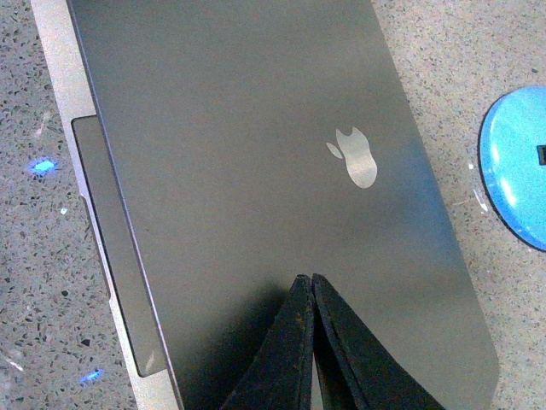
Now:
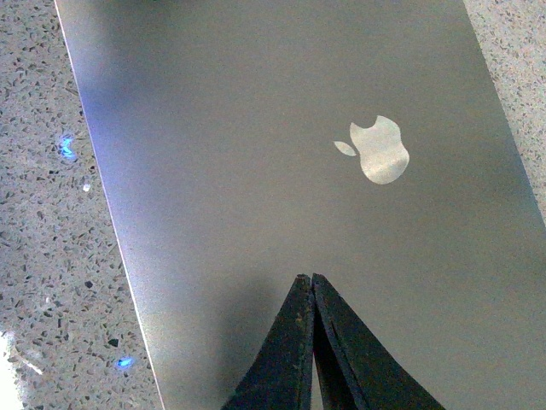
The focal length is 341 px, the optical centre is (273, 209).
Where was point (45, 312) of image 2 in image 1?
[26, 317]
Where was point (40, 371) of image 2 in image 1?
[21, 368]
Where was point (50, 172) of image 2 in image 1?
[32, 197]
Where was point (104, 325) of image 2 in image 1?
[78, 328]
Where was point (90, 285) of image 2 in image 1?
[65, 294]
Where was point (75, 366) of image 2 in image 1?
[52, 362]
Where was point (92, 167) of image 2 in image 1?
[69, 193]
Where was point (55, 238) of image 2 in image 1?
[35, 254]
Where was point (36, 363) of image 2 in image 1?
[17, 361]
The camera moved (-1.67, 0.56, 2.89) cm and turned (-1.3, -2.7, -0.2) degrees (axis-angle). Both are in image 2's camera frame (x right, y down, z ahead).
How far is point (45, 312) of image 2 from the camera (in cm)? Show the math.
Same point in image 1: (26, 317)
Lens distortion: small
With the camera's turn undone = (26, 317) rotated by (1.3, 2.7, 0.2) degrees = (51, 304)
Parallax in y = 304 - 312 = -8 px, too small to triangulate
Depth ≈ 12.9 cm
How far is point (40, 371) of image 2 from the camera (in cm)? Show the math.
Same point in image 1: (21, 368)
Lens distortion: small
With the camera's turn undone = (21, 368) rotated by (1.3, 2.7, 0.2) degrees = (47, 353)
Parallax in y = 353 - 371 = -18 px
Pixels from centre = 353 - 209 = 144 px
Depth = (focal length × move down - pixels from centre × move ahead) / parallax = (341 × 0.56 - 144 × 2.89) / (-18) = (190.96 - 416.16) / (-18) = -225.2 / (-18) = 12.5 cm
